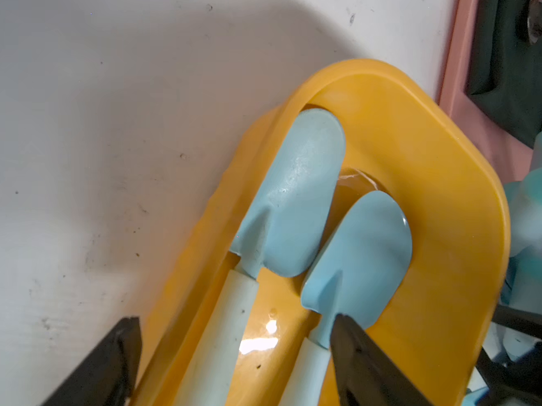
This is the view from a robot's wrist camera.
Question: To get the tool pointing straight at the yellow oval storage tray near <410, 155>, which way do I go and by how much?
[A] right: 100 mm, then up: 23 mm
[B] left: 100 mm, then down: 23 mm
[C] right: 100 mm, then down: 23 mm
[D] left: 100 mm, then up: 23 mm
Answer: A

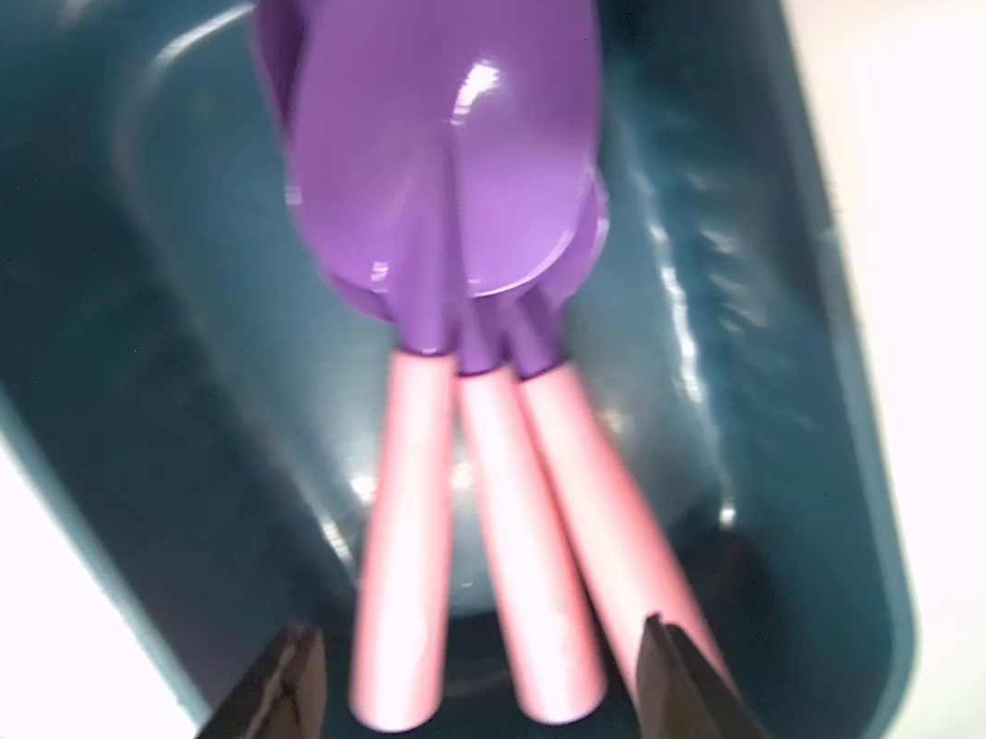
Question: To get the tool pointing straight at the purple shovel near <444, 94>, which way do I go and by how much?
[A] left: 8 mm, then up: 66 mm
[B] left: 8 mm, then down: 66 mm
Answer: A

